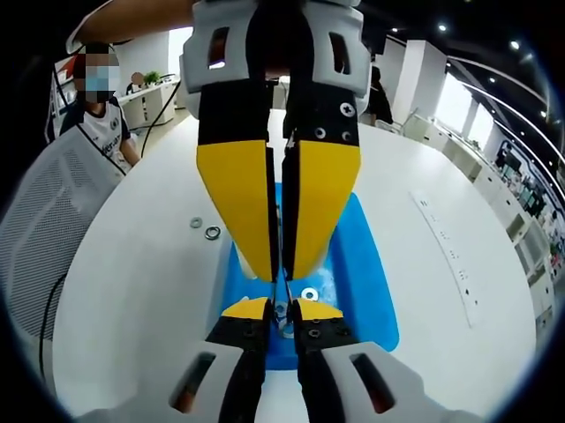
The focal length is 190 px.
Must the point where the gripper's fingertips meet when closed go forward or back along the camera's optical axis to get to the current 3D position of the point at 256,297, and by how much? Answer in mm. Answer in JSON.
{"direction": "forward", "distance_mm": 31}

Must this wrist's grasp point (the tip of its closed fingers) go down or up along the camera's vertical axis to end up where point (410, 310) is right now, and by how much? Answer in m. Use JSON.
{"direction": "down", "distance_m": 0.046}

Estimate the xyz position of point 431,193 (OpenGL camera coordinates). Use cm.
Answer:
(34.9, 5.2, -34.1)

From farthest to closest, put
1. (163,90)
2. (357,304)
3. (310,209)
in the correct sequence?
(163,90) → (357,304) → (310,209)

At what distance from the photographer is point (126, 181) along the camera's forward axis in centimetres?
25.1

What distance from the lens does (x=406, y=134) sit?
1714 millimetres

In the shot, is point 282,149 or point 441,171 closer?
point 282,149

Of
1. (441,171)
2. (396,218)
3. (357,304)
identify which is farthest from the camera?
(441,171)

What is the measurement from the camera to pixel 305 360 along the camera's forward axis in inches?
2.24

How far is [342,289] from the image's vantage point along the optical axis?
0.556ft

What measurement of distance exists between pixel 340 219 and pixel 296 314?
0.511 feet

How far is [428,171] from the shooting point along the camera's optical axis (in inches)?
17.12

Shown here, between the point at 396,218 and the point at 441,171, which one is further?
the point at 441,171

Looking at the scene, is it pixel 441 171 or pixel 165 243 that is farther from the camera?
pixel 441 171

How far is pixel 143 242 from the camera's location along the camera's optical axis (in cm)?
17.8

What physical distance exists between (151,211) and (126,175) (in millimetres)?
151

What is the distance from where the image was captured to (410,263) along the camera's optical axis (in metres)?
0.203

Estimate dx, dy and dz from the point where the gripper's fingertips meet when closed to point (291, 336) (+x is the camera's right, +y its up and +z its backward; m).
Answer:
(0.002, -0.039, -0.007)

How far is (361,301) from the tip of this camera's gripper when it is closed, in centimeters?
7.1

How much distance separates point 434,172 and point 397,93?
13.360 ft

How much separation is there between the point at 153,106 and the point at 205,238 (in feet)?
11.544

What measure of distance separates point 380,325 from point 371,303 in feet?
0.077

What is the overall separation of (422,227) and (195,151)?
0.451 m

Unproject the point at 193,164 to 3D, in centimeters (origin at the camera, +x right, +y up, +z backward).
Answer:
(-16.3, 9.3, -30.1)

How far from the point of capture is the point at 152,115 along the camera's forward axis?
233.0 centimetres

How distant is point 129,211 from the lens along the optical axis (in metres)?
0.205

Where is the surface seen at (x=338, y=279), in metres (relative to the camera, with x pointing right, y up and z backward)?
(0.055, -0.066, -0.178)
